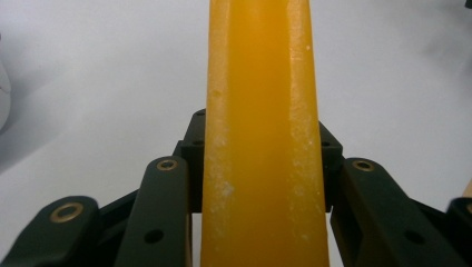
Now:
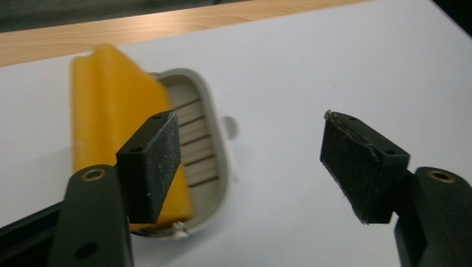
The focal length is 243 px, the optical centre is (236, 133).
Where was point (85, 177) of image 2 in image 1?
on the gripper
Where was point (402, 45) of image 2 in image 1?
out of view
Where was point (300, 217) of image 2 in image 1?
[119, 122]
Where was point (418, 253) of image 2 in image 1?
on the gripper
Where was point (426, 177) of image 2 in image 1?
on the gripper
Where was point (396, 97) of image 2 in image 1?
out of view
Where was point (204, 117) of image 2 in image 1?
out of view
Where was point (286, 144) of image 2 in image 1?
[100, 52]
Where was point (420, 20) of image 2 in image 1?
out of view
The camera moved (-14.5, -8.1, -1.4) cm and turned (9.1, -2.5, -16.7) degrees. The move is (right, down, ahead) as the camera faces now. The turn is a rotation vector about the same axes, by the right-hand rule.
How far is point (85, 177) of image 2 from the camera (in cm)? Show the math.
In image 1: it moves with the camera, so can't triangulate
Depth by eye ≈ 7.2 cm
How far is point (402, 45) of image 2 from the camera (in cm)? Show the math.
In image 1: out of view, so can't triangulate
Depth by eye ≈ 38.1 cm
